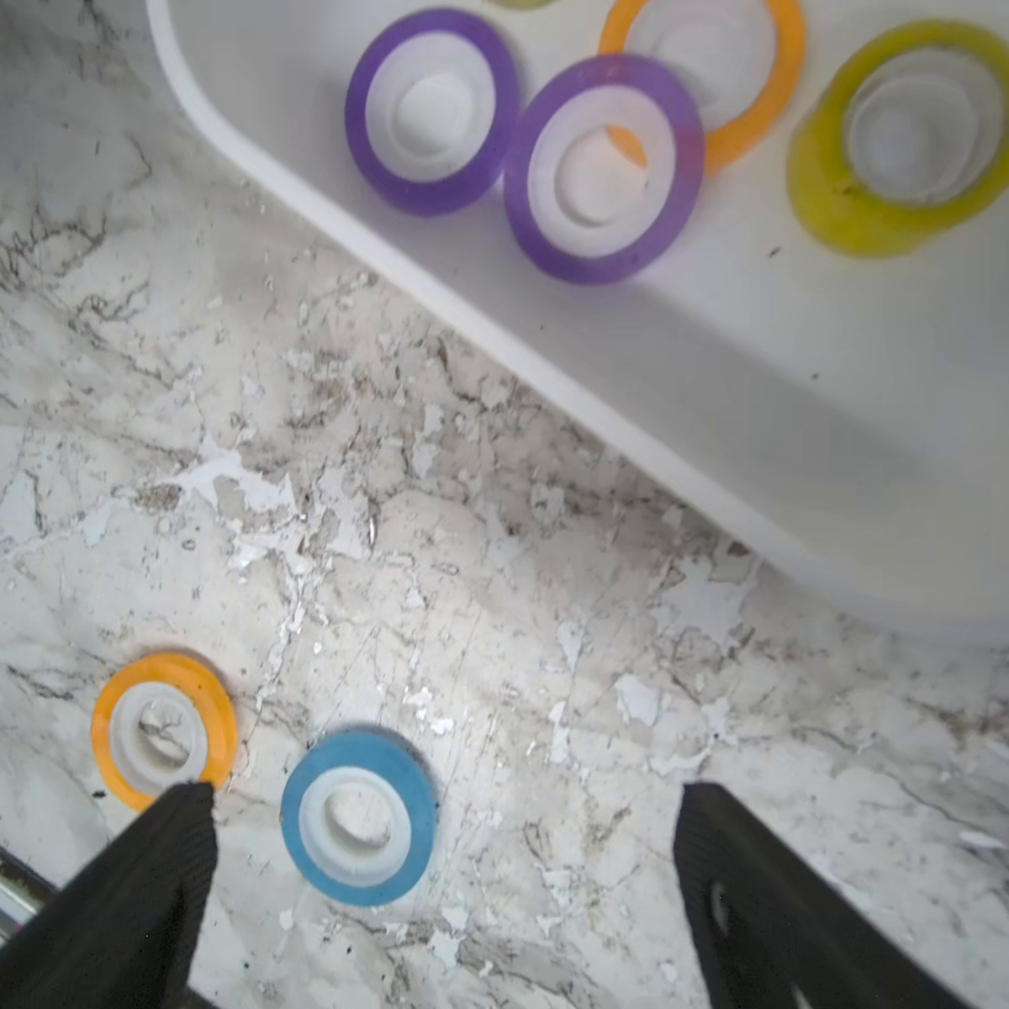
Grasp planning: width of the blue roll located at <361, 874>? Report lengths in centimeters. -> 5.4 cm
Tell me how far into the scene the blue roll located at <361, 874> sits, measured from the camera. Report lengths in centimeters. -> 19.5 cm
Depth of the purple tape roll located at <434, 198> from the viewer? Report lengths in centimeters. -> 17.3 cm
